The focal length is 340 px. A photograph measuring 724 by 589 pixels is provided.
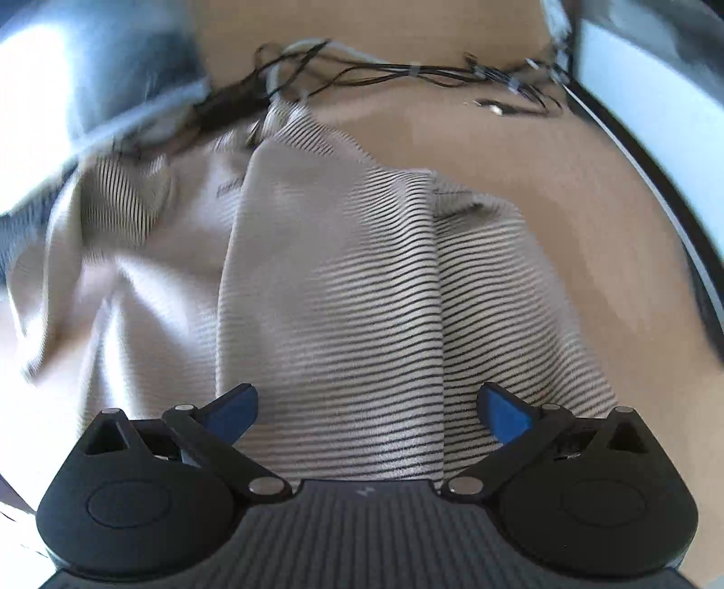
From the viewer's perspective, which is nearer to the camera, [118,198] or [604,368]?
[604,368]

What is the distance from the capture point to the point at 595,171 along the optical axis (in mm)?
242

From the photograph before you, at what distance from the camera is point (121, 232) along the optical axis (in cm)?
21.2

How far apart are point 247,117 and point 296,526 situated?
445 mm

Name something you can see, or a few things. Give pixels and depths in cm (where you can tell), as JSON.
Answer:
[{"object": "tan counter", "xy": [543, 181], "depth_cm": 23.8}, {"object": "striped garment", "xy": [344, 290]}]

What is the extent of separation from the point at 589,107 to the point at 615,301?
243 mm

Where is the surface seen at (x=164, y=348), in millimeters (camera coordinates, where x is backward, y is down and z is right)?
(-171, 26, -120)

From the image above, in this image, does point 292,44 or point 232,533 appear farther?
point 292,44

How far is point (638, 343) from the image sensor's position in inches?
6.09

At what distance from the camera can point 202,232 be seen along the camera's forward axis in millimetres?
213

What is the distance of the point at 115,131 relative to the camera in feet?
0.789

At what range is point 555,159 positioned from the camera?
0.836ft

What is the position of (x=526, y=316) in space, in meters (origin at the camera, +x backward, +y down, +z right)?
(-0.136, 0.005, 0.067)

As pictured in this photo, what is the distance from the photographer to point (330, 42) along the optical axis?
0.320m

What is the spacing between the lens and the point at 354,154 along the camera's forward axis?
23.0 cm

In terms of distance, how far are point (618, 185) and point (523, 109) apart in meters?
0.144

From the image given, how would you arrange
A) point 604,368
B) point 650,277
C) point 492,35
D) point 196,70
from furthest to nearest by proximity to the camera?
point 492,35, point 196,70, point 650,277, point 604,368

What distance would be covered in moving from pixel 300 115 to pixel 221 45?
25.6cm
